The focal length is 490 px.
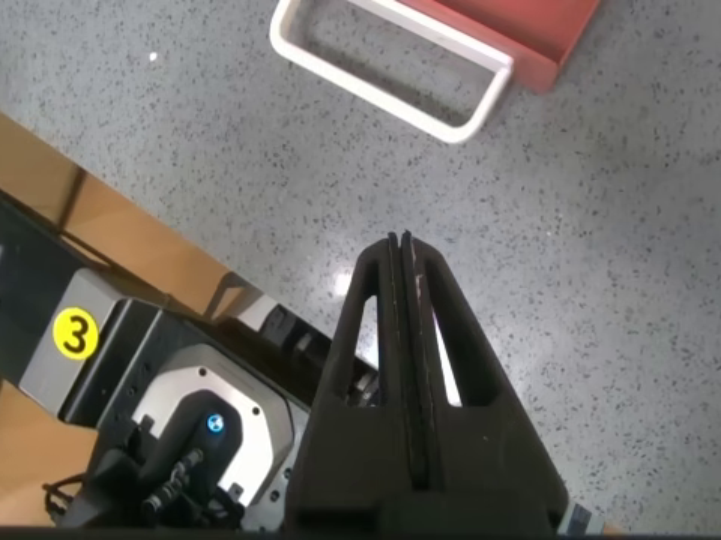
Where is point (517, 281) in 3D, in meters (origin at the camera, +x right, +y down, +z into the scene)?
(0.105, 0.008, 0.325)

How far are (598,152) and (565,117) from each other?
30 mm

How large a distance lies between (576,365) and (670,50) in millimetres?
201

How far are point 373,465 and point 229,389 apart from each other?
1.283 ft

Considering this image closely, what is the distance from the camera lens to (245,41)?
1.173 ft

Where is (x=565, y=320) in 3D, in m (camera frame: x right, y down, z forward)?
(0.135, 0.033, 0.320)

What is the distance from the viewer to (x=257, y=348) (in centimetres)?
48.0

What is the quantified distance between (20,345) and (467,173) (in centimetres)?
44.9

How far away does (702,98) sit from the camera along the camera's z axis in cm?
28.6

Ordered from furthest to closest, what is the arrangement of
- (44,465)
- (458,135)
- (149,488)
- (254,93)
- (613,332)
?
(44,465) → (149,488) → (254,93) → (613,332) → (458,135)

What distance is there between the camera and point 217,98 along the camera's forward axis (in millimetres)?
369

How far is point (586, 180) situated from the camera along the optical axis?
307 mm

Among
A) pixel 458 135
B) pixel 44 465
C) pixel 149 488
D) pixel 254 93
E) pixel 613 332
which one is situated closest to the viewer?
pixel 458 135

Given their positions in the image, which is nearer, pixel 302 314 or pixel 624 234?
pixel 624 234

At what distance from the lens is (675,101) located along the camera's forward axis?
290 mm

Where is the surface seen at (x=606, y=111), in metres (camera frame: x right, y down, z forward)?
(0.152, -0.098, 0.300)

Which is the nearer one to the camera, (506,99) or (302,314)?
(506,99)

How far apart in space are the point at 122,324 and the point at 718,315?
0.468m

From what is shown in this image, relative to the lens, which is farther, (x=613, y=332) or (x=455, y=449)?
(x=613, y=332)

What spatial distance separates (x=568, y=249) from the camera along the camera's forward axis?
315 millimetres

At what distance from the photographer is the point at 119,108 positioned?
0.393 meters

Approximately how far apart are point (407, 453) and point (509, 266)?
0.272 m

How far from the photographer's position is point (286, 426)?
1.431 feet
